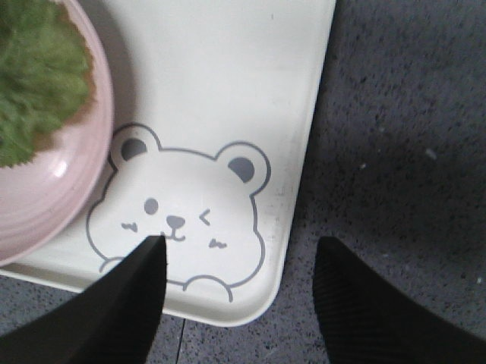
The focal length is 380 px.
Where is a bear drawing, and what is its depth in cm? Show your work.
Location: (187, 196)
Endpoints: (103, 190), (258, 226)
Size in pixels = √((258 − 103)² + (226 − 190)²) = 159 px
True size ≈ 10.2 cm
Distance from the camera = focal length × true size ÷ size in pixels = 380 × 10.2 ÷ 159 = 24.4 cm
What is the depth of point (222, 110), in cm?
23.0
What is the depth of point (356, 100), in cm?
22.0
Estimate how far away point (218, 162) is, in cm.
23.1
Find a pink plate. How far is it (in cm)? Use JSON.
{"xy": [44, 192], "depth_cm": 24.8}
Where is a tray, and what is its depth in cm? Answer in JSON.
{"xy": [215, 77], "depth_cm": 23.0}
